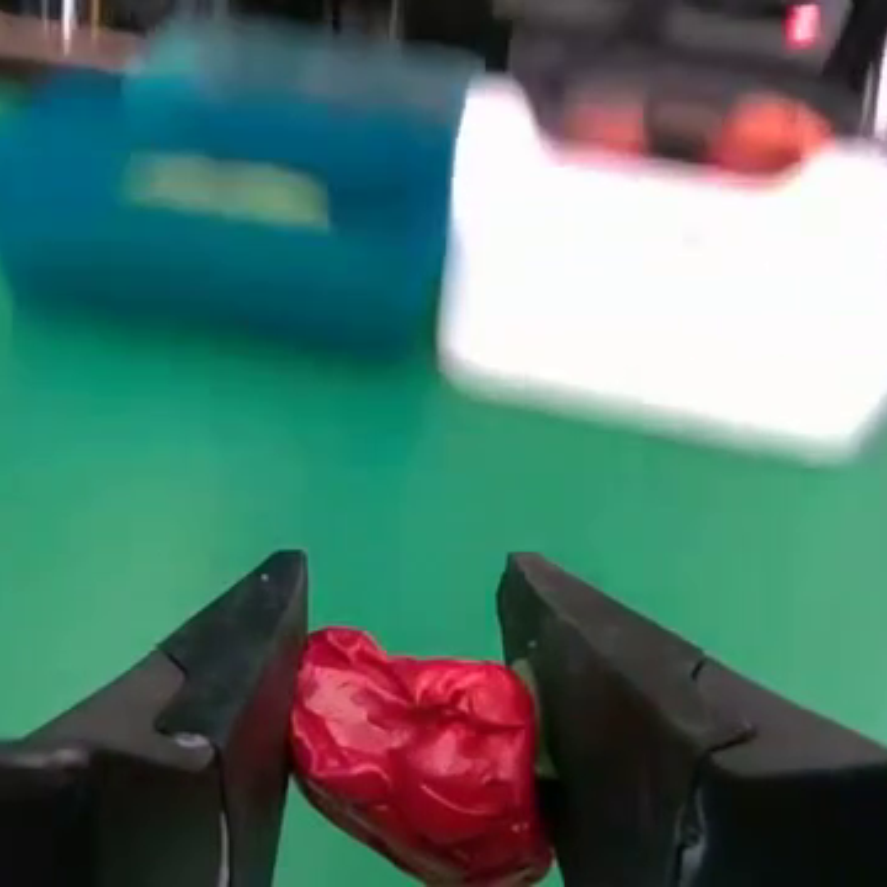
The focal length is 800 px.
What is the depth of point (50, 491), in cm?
24.1
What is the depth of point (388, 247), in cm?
28.8
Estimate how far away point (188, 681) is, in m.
0.07
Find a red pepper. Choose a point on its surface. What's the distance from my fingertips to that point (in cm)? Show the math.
Where the fingertips would meet: pixel (409, 591), depth ≈ 11.0 cm
Red pepper: pixel (412, 728), depth ≈ 8.2 cm
Ahead = object depth - fingertip depth = 8.2 - 11.0 = -2.8 cm
Right of the fingertips ≈ -0.2 cm
Down from the fingertips ≈ 0.9 cm
Straight-line distance = sqrt(ahead^2 + right^2 + down^2) = sqrt((-2.8)^2 + (-0.2)^2 + 0.9^2) = 2.9 cm
